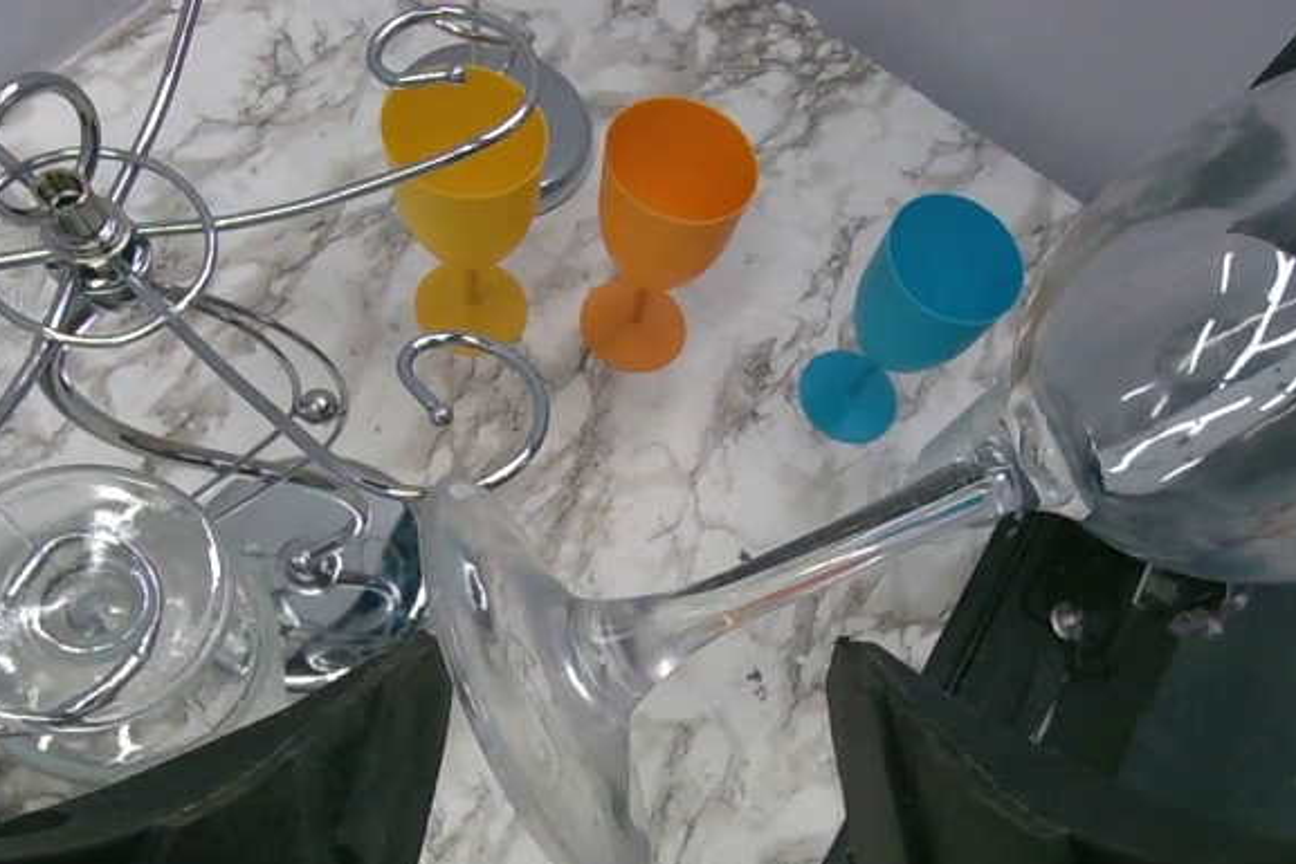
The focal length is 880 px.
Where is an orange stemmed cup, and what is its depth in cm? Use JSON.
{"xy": [681, 169], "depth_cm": 51.0}
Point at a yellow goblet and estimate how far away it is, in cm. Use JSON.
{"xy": [468, 212], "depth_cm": 44.4}
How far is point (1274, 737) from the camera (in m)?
0.619
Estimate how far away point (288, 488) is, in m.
0.528
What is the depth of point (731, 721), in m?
0.546
